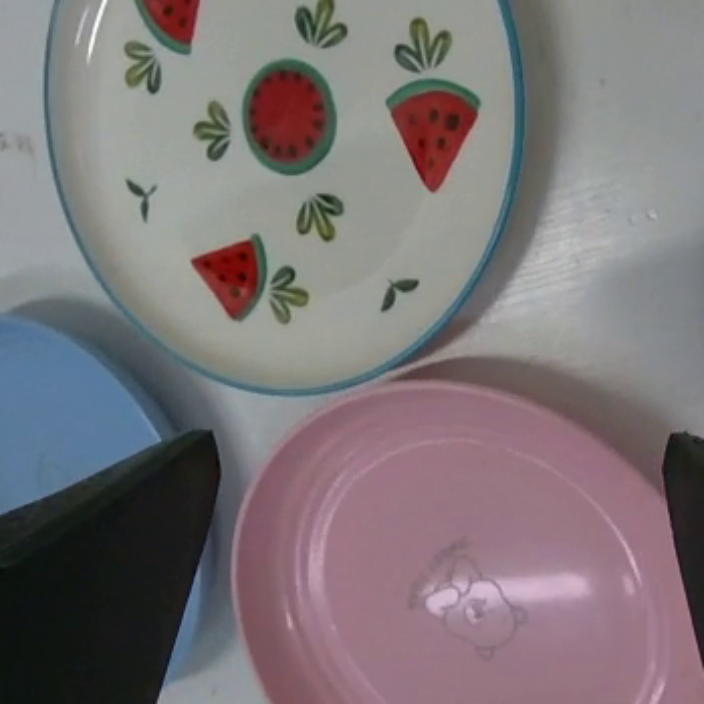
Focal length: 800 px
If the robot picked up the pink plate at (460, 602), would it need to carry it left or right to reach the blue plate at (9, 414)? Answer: left
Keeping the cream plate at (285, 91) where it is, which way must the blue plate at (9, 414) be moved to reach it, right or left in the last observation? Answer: right
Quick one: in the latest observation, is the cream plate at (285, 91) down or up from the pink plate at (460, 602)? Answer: up
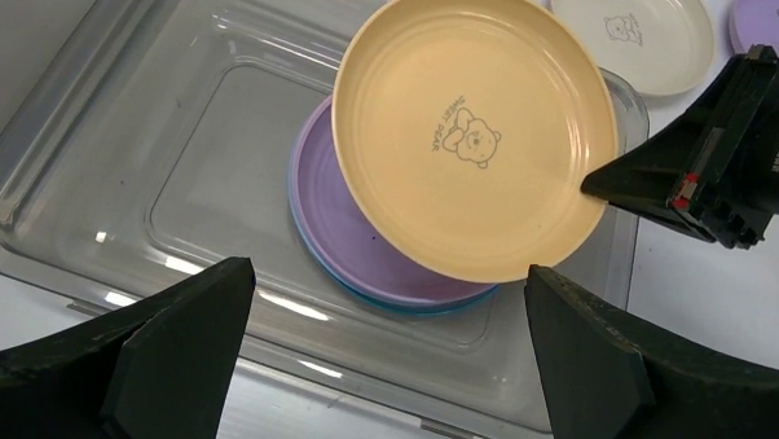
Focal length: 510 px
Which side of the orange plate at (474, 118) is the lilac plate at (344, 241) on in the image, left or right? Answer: left
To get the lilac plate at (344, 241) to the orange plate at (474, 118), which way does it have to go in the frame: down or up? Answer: up
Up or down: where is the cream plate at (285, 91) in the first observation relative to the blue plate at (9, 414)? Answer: up
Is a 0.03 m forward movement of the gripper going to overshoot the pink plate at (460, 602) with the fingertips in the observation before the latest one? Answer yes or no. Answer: no
